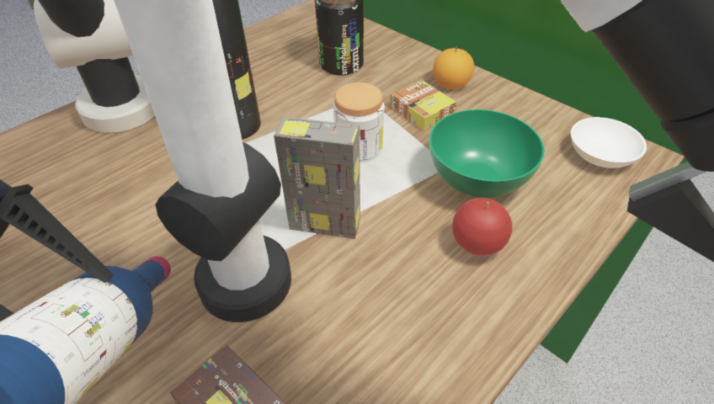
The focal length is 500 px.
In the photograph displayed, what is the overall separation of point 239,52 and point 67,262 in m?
0.369

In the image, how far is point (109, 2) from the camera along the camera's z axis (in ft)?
2.406

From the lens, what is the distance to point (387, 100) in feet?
2.927

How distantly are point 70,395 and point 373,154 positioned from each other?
536 millimetres

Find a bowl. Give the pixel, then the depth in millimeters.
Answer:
(485, 151), 770 millimeters

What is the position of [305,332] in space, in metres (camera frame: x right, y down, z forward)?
(-0.060, 0.150, 0.573)

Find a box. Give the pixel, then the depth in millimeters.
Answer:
[422,104], 834 millimeters

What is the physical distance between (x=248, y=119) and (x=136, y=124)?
19.9 centimetres

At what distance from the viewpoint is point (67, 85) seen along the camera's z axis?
2.479 metres

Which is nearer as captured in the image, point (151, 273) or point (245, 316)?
point (151, 273)

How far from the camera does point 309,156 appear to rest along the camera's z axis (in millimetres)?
576

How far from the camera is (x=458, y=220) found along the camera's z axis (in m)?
0.621

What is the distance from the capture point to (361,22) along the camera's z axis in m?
0.896

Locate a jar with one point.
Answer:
(363, 113)

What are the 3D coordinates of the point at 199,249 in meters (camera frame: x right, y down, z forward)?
(-0.159, 0.048, 0.504)

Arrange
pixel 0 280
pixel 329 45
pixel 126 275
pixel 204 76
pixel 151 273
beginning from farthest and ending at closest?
pixel 329 45 → pixel 0 280 → pixel 151 273 → pixel 126 275 → pixel 204 76

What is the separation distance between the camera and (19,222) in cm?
40.0

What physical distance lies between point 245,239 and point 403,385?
22.7cm

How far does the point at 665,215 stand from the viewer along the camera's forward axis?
0.278 m

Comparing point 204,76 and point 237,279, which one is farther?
point 237,279
